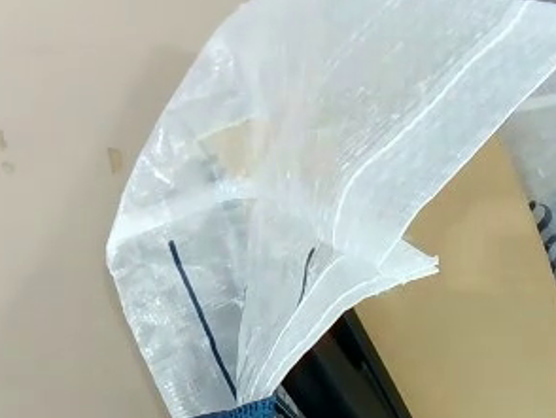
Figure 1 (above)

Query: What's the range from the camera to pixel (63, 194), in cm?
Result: 33.8
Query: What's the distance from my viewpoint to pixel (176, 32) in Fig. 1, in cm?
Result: 36.9
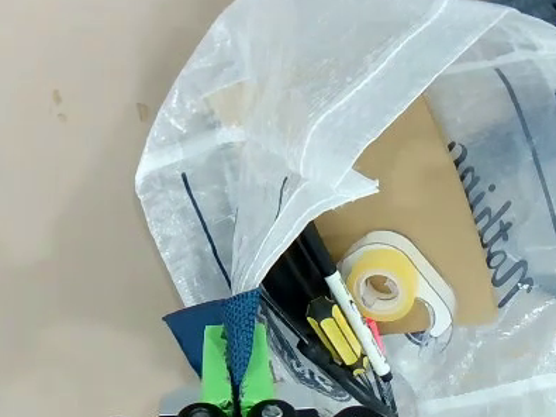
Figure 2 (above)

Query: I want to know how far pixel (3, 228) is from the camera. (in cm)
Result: 30.6
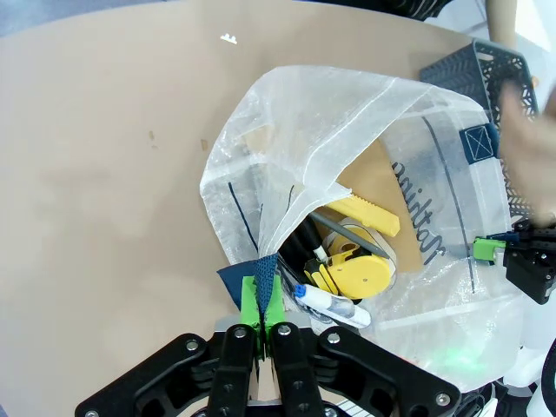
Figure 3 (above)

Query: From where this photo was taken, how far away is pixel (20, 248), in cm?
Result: 26.4
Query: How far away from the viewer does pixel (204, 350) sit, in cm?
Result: 10.2
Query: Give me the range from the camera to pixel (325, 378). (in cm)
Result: 10.8
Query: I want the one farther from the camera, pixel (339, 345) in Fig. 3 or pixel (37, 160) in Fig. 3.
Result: pixel (37, 160) in Fig. 3
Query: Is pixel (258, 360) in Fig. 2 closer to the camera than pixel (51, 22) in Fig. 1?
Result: yep
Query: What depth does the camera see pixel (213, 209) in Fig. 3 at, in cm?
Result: 34.0
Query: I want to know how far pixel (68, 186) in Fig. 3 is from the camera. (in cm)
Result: 28.4
